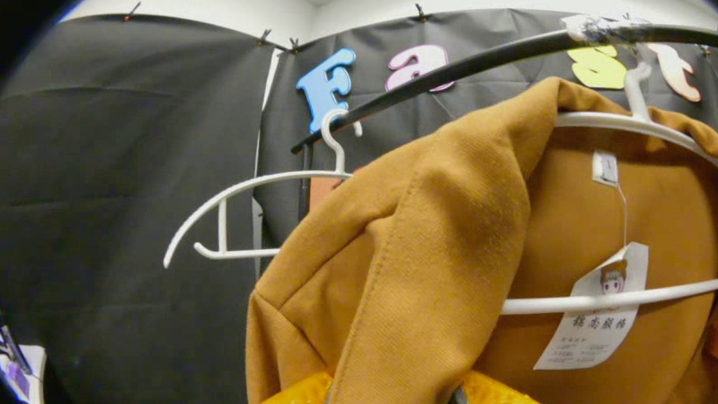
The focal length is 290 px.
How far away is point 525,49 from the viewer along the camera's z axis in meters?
0.134

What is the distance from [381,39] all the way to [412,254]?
103.9cm

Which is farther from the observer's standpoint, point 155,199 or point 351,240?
point 155,199

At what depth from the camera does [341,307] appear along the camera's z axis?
103mm

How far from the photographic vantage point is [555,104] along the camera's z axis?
0.289ft

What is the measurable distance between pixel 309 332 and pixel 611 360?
148 millimetres

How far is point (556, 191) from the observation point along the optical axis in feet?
0.319

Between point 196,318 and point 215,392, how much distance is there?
30.4 centimetres

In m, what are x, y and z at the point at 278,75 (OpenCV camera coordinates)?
(-0.334, -0.584, 1.028)

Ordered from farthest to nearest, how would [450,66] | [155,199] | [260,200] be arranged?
[260,200], [155,199], [450,66]

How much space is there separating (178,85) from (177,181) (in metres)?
0.366

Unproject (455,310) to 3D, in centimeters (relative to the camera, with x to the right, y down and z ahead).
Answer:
(3.1, 4.0, 8.4)

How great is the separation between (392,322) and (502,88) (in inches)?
29.48

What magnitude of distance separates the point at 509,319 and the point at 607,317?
0.049 m

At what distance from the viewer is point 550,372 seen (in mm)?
88

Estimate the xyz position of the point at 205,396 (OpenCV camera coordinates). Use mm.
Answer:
(-535, 675, 628)

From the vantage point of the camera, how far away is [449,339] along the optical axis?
8.1 centimetres

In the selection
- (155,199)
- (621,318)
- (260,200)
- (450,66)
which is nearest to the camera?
(621,318)

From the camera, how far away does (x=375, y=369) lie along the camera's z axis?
0.076 m

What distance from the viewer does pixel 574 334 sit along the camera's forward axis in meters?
0.086

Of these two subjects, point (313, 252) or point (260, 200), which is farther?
point (260, 200)

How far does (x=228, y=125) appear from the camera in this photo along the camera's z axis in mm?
881

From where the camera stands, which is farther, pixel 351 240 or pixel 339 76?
pixel 339 76
